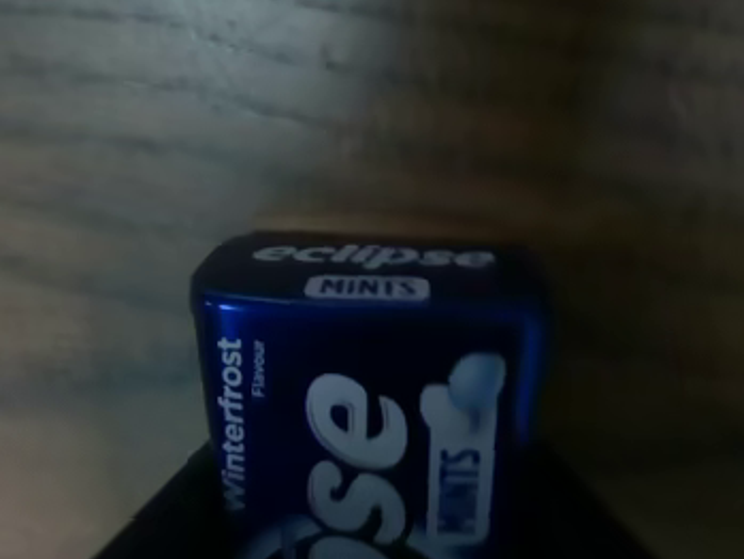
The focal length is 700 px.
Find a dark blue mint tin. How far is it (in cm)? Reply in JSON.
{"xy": [372, 336], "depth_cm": 6.7}
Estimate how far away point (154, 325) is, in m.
0.10
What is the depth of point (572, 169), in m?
0.09
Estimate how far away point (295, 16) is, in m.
0.09
